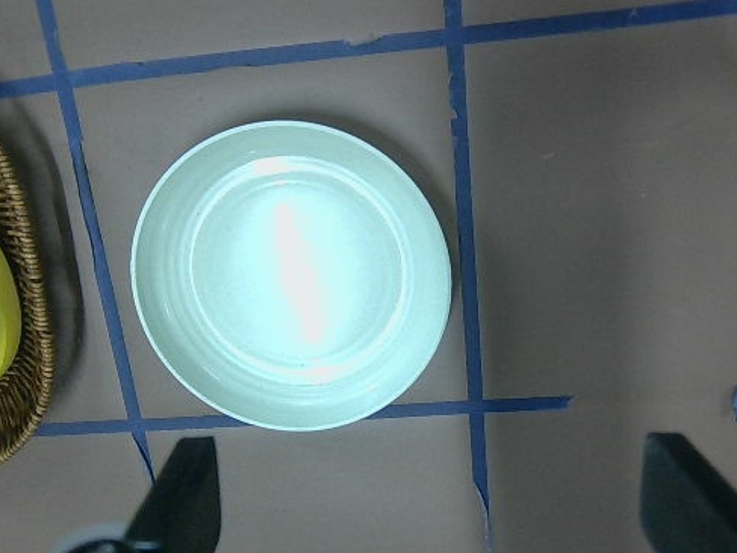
Along the camera's viewing axis, the spot at (x=227, y=112) is 43.0 centimeters out.
A string stretched from the spot at (x=227, y=112) to the spot at (x=91, y=35) would measure 9.1 centimeters.
The front-to-back separation from the spot at (x=659, y=467) back to the spot at (x=91, y=35) is 28.9 centimeters.
Between the spot at (x=445, y=537) and the spot at (x=727, y=303), the one more in the foreground is the spot at (x=727, y=303).
